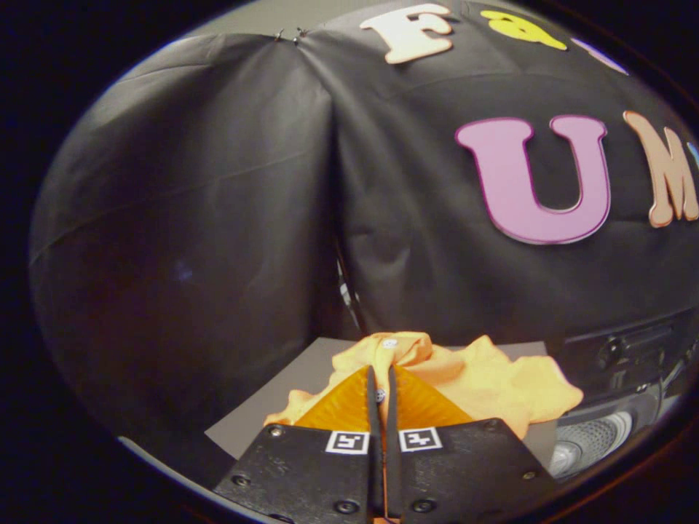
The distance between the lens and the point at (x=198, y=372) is 32.7 cm.
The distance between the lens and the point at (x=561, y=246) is 33.1 cm.
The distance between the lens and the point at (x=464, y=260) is 47.7 cm.
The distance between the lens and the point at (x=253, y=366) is 41.1 cm.
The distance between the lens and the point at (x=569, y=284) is 34.2 cm.
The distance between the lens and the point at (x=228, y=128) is 35.1 cm.
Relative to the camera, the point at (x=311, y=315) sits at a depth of 49.2 cm.
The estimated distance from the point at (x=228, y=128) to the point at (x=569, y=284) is 79.2 cm.
